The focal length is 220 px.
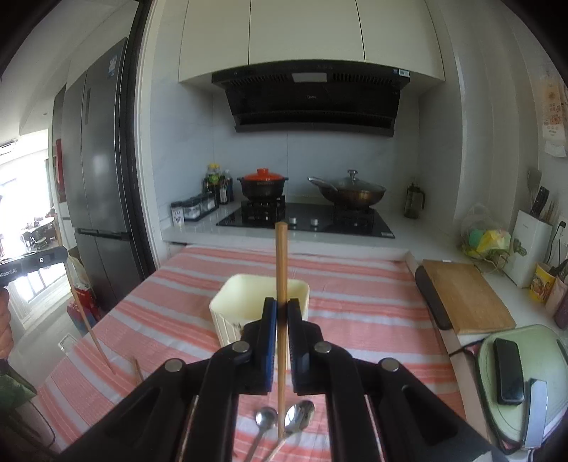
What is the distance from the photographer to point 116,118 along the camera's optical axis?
656mm

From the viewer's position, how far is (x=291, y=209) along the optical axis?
1.150 metres

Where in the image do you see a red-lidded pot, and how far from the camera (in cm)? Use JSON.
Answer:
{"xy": [263, 184], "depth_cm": 97.8}

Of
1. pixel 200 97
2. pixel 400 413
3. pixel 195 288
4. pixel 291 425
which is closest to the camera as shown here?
pixel 400 413

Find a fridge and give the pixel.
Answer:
[95, 171]

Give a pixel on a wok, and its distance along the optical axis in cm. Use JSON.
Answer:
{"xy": [352, 192], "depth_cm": 84.3}

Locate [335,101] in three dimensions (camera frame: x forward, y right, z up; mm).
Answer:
(897, 274, 721)

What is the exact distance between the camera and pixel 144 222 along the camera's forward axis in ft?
2.715

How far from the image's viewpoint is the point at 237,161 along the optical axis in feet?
4.227

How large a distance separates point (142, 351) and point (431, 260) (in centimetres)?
83.8

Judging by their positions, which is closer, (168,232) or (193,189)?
(168,232)

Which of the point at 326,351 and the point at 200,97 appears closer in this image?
the point at 326,351

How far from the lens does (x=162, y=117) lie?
77.1 centimetres

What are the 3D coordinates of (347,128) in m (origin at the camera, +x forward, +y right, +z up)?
(1.017, 0.358, 0.631)

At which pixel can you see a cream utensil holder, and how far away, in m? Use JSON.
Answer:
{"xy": [230, 305], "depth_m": 0.419}

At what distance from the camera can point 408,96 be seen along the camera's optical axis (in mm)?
895

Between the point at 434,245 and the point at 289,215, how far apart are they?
67.8 cm

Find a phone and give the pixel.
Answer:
(509, 369)

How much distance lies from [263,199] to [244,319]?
0.779 metres

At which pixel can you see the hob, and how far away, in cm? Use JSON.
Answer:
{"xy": [304, 221], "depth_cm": 95.5}

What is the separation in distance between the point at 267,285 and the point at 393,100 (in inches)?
41.55

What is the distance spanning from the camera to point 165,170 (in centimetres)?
88.0

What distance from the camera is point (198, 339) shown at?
0.428 meters
